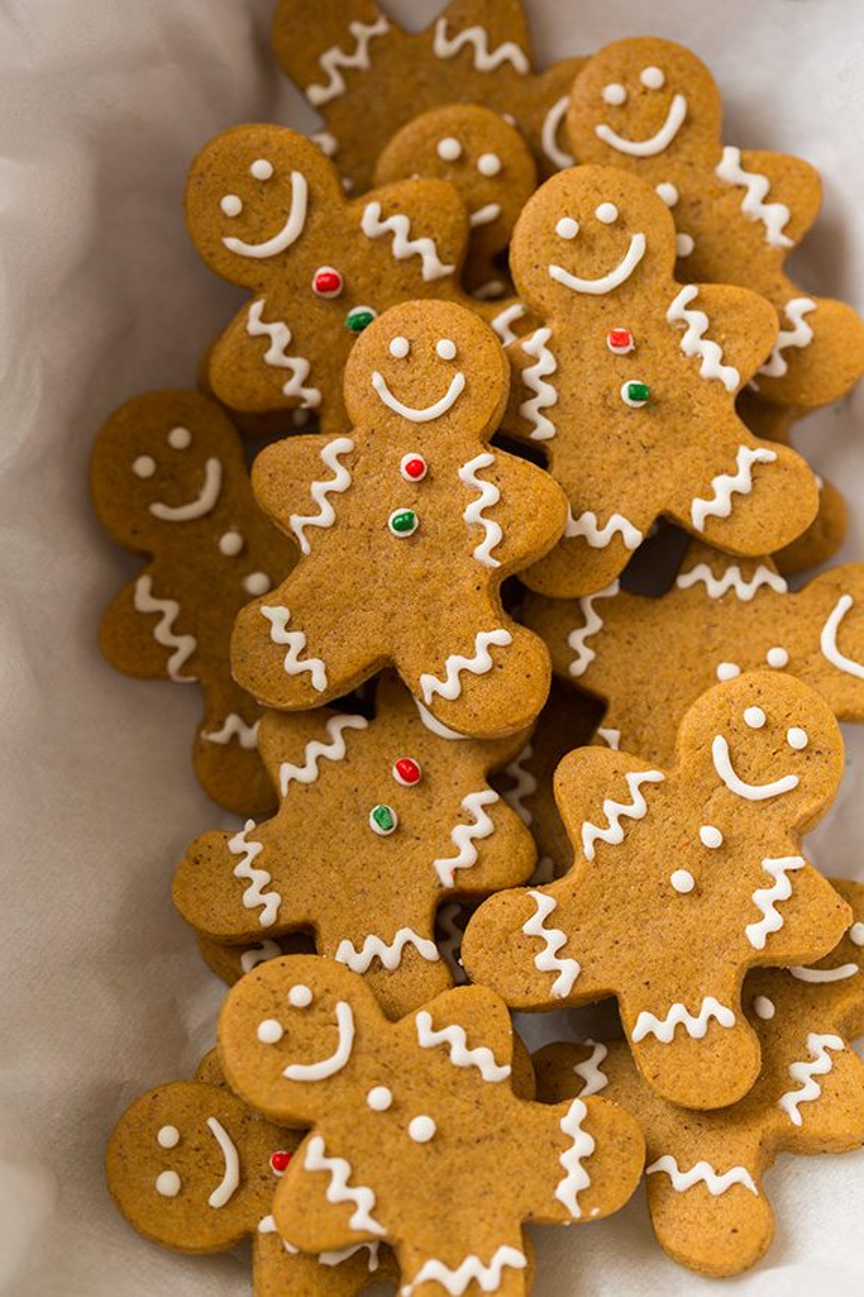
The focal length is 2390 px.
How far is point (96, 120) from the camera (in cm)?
52.4
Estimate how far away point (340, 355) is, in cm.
52.0
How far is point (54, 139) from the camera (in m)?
0.516
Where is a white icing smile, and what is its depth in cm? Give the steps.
Pixel: (652, 140)
Edge pixels: (610, 148), (685, 116)
Span in pixels = √((685 − 610)² + (148 − 116)²) = 82 px
Real span ≈ 1.8 cm
Distance from the camera = focal length × real span / span in pixels = 2390 × 1.8 / 82 = 52.5 cm
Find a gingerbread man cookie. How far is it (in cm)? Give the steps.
Pixel: (406, 534)
Edge pixels: (409, 687), (433, 302)
Span in pixels = √((433 − 409)² + (687 − 302)²) = 386 px
Real span ≈ 8.0 cm
Distance from the camera = focal length × real span / span in pixels = 2390 × 8.0 / 386 = 49.5 cm
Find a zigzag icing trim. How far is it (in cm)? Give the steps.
Pixel: (325, 492)
Edge pixels: (301, 547), (347, 438)
Span in pixels = √((347 − 301)² + (547 − 438)²) = 118 px
Real span ≈ 2.5 cm
Distance from the camera = focal length × real span / span in pixels = 2390 × 2.5 / 118 = 50.6 cm
